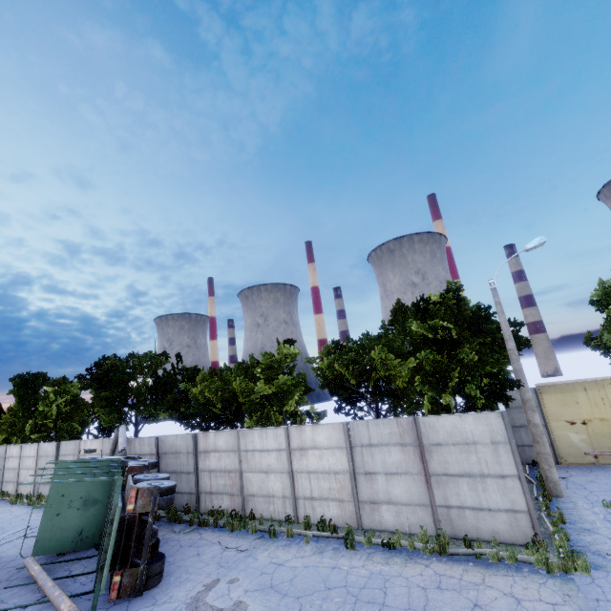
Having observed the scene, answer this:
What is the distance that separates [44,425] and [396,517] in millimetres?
30562

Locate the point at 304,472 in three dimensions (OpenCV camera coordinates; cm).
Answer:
(-6, 691, 1267)

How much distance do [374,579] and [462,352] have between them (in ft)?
26.6

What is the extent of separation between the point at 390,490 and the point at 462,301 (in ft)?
34.6

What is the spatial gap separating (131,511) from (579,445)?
64.4 feet

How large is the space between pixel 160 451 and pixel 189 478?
2.55 m

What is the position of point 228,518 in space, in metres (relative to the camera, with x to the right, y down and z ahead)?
(-3.34, 9.27, 13.27)

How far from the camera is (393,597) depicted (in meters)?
7.58

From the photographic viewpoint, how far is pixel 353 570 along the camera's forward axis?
887 cm

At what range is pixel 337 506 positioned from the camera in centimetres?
1177

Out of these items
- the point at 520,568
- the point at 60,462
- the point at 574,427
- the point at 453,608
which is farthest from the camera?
the point at 574,427

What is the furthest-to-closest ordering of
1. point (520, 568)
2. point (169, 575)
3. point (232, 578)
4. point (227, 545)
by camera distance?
point (227, 545)
point (169, 575)
point (232, 578)
point (520, 568)

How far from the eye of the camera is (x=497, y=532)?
30.5ft

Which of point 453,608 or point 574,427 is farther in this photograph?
point 574,427

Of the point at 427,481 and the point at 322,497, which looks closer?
the point at 427,481

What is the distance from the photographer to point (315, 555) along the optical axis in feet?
32.6

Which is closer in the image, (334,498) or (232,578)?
(232,578)

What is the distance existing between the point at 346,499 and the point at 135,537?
7.13 meters

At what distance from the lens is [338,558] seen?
9.55 metres

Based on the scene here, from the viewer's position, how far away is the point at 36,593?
984 centimetres

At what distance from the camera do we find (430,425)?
35.0 ft

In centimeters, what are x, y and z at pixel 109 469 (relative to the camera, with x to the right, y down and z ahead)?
(-865, 722, 1347)

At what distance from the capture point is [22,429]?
25.7m
